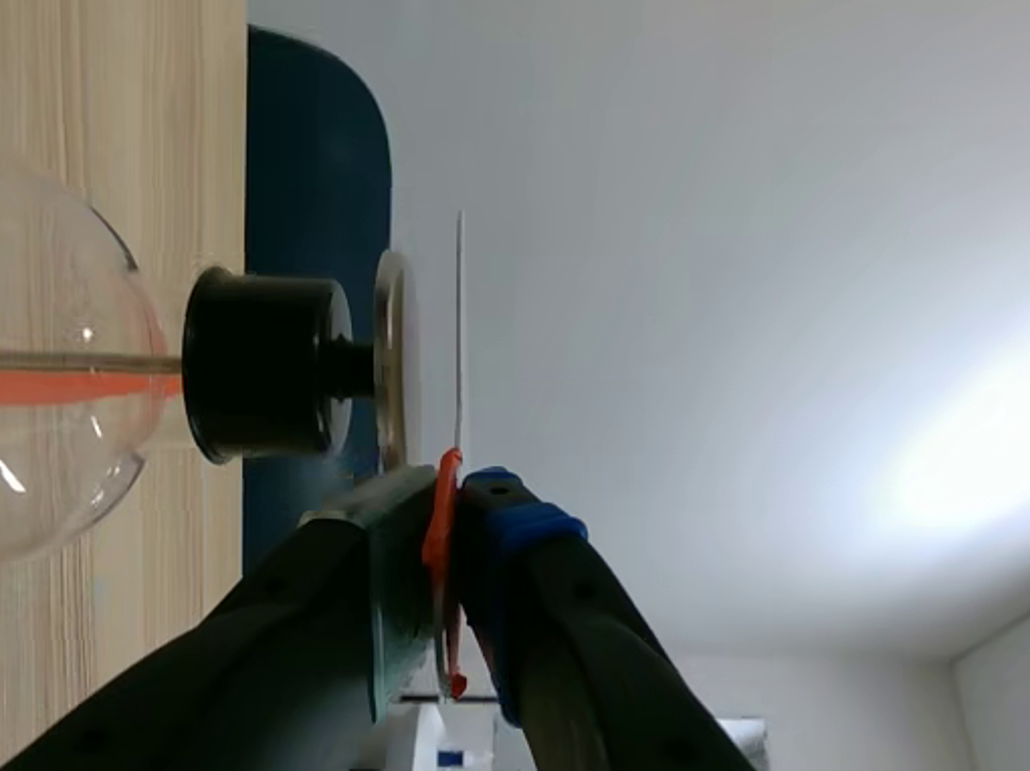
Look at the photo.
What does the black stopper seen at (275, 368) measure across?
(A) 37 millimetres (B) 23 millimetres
(A)
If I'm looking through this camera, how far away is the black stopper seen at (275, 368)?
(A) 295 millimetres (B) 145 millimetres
(B)
